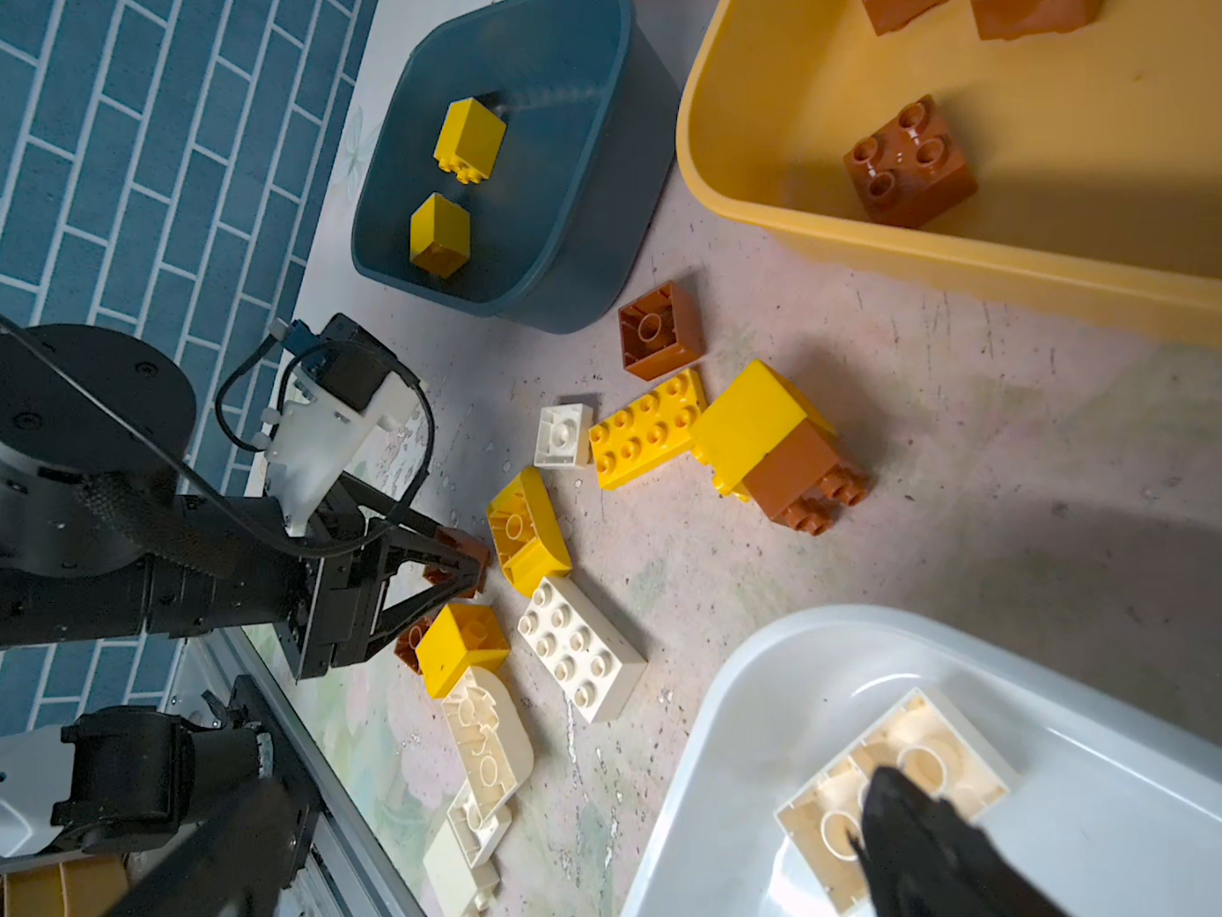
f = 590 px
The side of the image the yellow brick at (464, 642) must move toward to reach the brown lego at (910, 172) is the right.
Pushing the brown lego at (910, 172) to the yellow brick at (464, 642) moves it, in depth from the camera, farther
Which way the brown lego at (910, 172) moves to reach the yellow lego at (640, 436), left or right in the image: left.
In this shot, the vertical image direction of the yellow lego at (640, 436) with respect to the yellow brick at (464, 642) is up.
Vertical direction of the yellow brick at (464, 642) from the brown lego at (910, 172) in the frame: down
